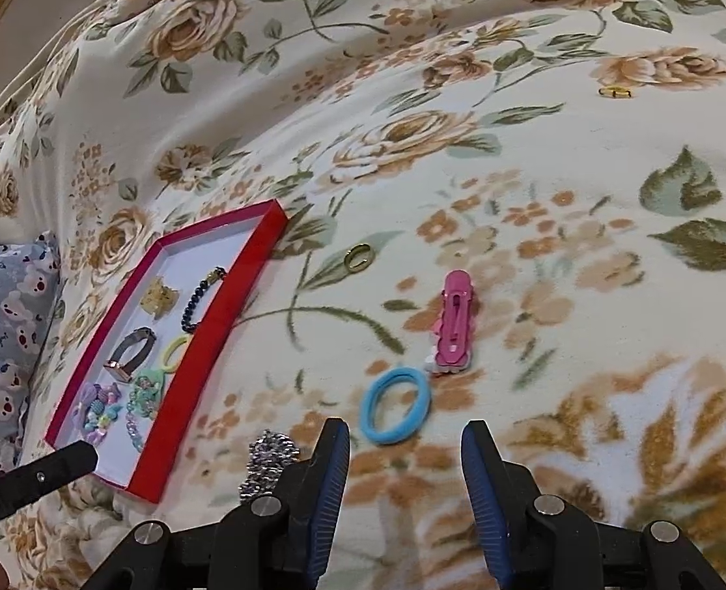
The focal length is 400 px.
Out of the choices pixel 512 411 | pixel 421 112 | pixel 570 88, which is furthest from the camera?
pixel 421 112

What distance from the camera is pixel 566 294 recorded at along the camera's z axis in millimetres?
171

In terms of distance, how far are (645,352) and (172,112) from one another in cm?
68.3

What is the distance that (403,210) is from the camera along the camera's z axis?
0.942 ft

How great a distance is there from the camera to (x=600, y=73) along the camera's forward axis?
0.949 ft

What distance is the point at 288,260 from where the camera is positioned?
13.08 inches

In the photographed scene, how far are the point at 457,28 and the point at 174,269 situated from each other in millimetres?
495

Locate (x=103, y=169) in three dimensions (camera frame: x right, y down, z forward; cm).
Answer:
(-47.4, -23.4, 59.1)

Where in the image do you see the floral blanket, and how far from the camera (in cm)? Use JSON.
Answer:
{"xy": [586, 173], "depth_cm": 21.7}

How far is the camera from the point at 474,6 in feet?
1.447

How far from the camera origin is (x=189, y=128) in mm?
565

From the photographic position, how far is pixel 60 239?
2.244ft

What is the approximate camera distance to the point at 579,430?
0.120 meters

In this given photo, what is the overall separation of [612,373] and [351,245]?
8.05 inches

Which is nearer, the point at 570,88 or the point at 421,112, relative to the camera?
the point at 570,88

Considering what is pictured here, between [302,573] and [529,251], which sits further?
[529,251]

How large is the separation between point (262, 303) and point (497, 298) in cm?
18.6

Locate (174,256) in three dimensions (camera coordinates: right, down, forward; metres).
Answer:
(-0.241, -0.051, 0.469)
